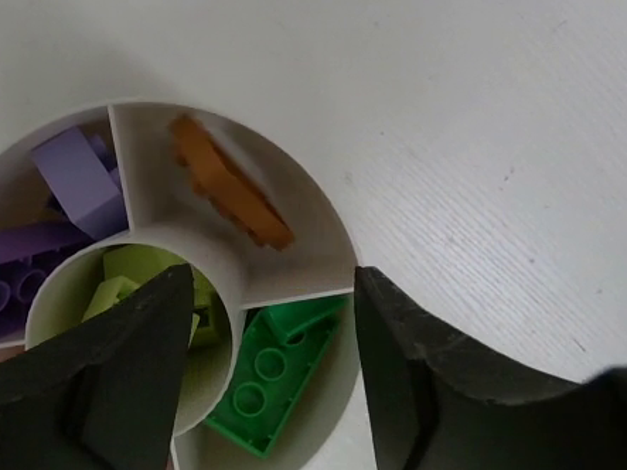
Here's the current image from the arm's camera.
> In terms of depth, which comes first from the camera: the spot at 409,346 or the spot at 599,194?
spot at 409,346
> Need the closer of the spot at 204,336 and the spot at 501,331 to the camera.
spot at 204,336
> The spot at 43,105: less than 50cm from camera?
yes
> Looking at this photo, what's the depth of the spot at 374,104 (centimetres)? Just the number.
27.3
